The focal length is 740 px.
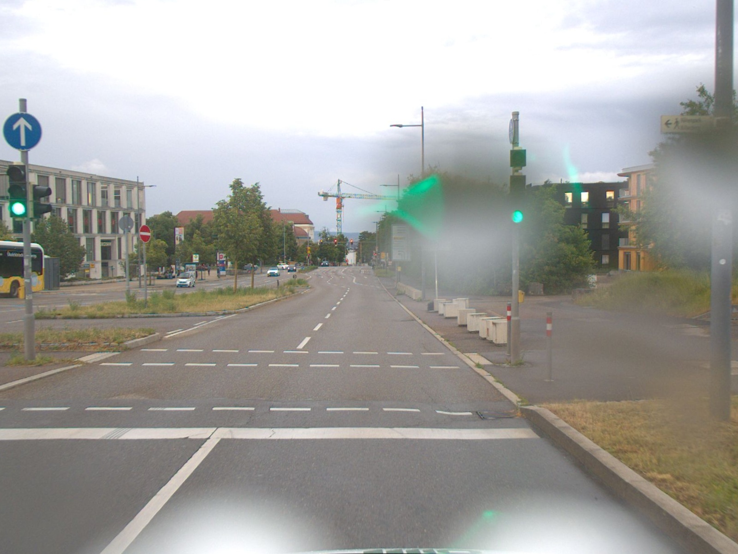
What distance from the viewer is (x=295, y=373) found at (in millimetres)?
11641

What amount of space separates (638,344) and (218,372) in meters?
8.72

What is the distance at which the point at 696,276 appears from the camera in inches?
1061

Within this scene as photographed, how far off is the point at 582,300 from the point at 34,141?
27944mm

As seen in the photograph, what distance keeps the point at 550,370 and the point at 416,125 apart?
31.5m

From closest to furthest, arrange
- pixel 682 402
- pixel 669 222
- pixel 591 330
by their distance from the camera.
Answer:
pixel 682 402, pixel 591 330, pixel 669 222

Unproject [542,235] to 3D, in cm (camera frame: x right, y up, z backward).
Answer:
(1102, 251, -4707)

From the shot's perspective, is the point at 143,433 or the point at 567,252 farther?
the point at 567,252

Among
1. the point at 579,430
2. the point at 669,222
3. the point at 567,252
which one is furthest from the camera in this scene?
the point at 567,252

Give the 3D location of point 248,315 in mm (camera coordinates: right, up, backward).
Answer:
(-4293, -1304, -26776)

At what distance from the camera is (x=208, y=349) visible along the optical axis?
15080 mm

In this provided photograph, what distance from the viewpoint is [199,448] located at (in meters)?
6.59

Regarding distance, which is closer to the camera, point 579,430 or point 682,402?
point 579,430

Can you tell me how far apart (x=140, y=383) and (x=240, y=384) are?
135 centimetres

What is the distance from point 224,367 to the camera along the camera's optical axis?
1237 cm

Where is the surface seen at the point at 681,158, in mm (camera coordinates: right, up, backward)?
(10999, 3989, -25982)

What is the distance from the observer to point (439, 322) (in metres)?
24.5

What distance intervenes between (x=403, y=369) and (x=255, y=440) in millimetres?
5493

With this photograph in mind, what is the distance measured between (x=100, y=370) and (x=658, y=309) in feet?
64.3

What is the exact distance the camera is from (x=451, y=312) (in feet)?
88.1

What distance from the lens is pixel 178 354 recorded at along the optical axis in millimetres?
14095

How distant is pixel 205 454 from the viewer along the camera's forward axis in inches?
255

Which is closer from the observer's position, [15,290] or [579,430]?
[579,430]
